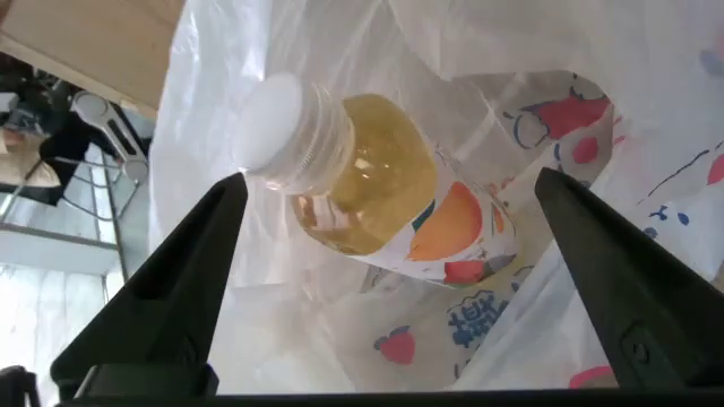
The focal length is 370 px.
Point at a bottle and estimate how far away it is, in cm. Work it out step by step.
Pixel: (388, 202)
Opposite edges: (320, 242), (421, 134)
Span in pixels = sqrt((421 - 320)^2 + (242 - 134)^2) = 148 px
Real span: about 5.8 cm
Depth = focal length * real span / span in pixels = 370 * 5.8 / 148 = 14.5 cm
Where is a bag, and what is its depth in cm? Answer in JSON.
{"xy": [335, 326], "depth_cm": 27.5}
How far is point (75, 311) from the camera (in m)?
2.282
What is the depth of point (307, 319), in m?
0.276
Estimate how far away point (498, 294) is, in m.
0.210
